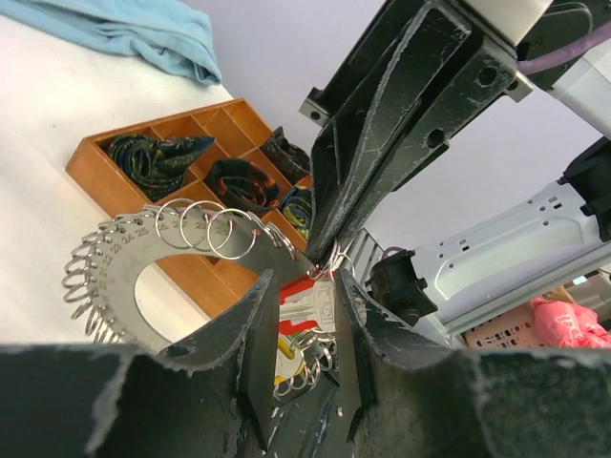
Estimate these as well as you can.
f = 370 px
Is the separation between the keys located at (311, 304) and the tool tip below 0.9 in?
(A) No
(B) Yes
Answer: (A)
